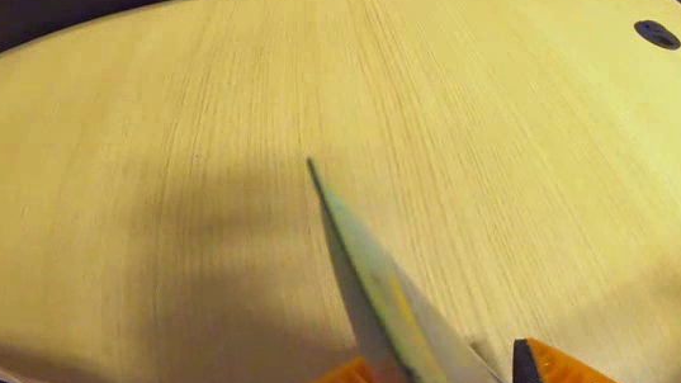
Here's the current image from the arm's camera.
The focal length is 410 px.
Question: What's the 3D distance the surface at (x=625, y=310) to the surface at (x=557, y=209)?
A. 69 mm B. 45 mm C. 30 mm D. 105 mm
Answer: A

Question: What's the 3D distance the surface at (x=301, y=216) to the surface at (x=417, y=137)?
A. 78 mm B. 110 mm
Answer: A

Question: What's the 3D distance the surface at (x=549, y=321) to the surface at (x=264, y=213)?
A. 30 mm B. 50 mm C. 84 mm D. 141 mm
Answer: D

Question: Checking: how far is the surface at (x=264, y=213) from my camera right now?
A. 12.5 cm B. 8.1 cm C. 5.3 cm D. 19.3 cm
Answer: D

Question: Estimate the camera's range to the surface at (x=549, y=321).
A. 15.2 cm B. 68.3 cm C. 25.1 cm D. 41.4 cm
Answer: A

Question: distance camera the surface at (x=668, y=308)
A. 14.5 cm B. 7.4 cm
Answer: A

